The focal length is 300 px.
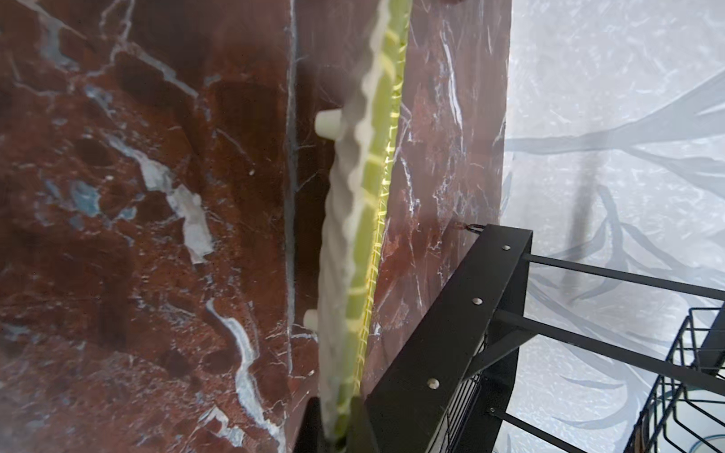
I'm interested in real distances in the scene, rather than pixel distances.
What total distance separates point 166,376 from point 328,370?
0.307ft

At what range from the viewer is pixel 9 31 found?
0.258ft

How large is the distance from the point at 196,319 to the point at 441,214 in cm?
26.8

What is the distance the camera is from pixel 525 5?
44.1 cm

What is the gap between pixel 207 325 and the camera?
135 millimetres

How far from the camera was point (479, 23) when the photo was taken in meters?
0.343

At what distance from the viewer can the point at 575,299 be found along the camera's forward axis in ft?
1.847

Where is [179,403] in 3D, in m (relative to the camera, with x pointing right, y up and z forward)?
(-0.085, -0.077, 0.129)

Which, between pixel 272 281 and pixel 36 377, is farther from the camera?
pixel 272 281

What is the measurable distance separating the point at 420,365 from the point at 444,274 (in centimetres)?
15.5

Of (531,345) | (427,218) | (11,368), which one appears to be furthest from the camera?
(531,345)

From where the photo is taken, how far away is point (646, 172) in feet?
1.452

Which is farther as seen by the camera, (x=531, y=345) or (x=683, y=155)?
(x=531, y=345)

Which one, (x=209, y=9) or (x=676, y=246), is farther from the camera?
(x=676, y=246)

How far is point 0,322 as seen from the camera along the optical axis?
8.2 centimetres

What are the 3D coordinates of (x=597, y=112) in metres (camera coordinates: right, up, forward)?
(0.318, 0.144, 0.445)

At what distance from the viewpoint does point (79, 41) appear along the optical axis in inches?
3.56

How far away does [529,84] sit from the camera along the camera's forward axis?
1.554ft

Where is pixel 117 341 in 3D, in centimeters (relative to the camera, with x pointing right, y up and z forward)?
(-9.4, -4.1, 10.7)

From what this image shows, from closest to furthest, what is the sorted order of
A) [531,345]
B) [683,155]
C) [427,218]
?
[427,218] → [683,155] → [531,345]

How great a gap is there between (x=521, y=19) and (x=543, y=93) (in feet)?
0.329

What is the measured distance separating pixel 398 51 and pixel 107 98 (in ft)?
0.319

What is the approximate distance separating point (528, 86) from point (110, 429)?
1.865 ft
